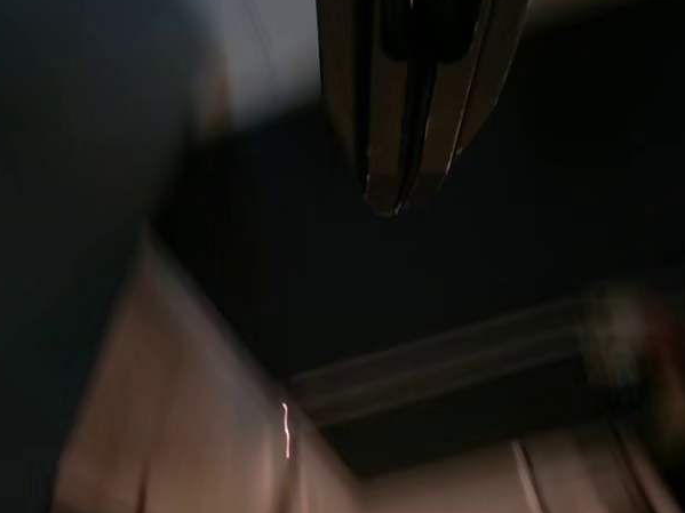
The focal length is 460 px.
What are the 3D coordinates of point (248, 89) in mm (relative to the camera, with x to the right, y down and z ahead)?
(-167, -298, 814)

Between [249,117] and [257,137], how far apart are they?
0.038 metres

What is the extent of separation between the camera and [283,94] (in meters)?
0.817

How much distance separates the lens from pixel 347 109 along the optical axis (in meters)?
0.078

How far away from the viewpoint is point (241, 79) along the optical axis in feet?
2.654

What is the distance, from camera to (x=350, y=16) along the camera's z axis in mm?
67

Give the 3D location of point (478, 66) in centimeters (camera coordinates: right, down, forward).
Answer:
(2.2, -3.0, 7.2)

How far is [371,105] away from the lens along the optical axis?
7.5 cm

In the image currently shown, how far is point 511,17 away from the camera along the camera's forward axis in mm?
67

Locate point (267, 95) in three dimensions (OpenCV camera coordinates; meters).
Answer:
(-0.135, -0.289, 0.817)

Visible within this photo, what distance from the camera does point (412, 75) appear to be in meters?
0.071

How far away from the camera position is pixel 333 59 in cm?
7.4

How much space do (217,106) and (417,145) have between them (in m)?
0.813

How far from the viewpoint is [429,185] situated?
9.3 cm

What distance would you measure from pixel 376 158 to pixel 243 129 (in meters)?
0.805
